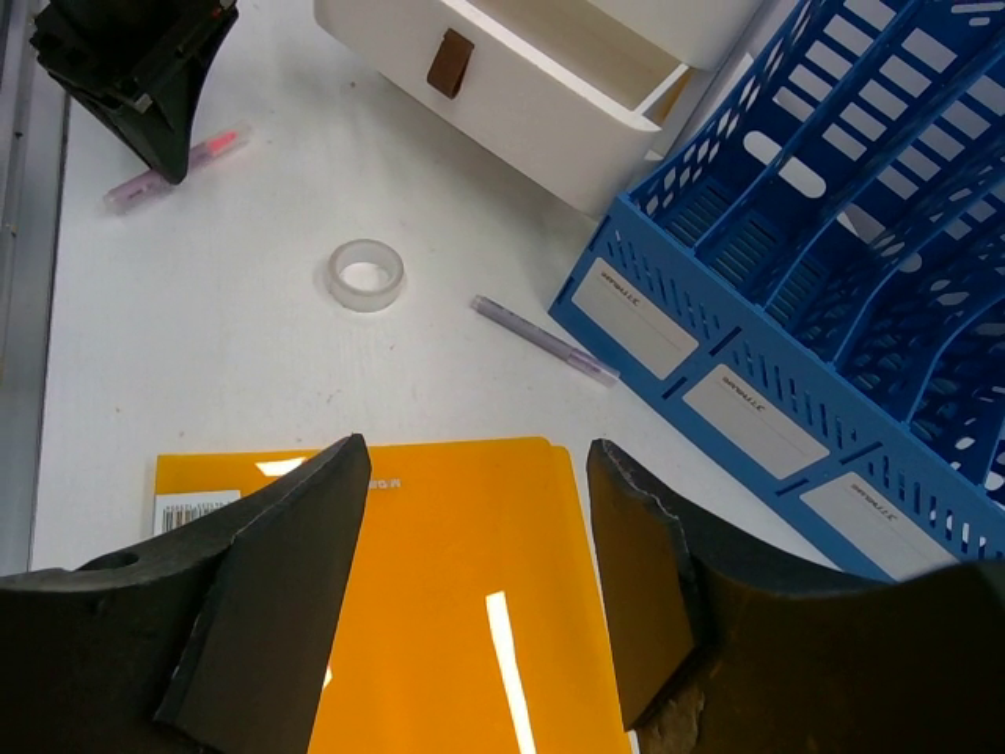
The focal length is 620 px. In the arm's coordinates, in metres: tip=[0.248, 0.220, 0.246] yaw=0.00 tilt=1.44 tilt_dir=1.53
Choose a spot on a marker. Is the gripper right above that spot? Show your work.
Marker: pixel (487, 307)
Going straight down, the gripper lands at: (370, 622)
Error right in the picture ≈ 0.058 m
Error up in the picture ≈ 0.220 m
Picture right, in the arm's axes = (cos(yaw), sin(yaw)) = (cos(0.00), sin(0.00)) = (1.000, 0.000)
Picture up, in the arm's axes = (-sin(yaw), cos(yaw)) = (0.000, 1.000)
Move = error right × picture right + error up × picture up = 0.058 × (1.000, 0.000) + 0.220 × (0.000, 1.000) = (0.058, 0.220) m
Goal = tip + move = (0.248, 0.220) + (0.058, 0.220) = (0.306, 0.440) m
Length of the move = √(0.058² + 0.220²) = 0.228 m
Lined up (within 0.02 m)? 0.228 ≥ 0.02, so no
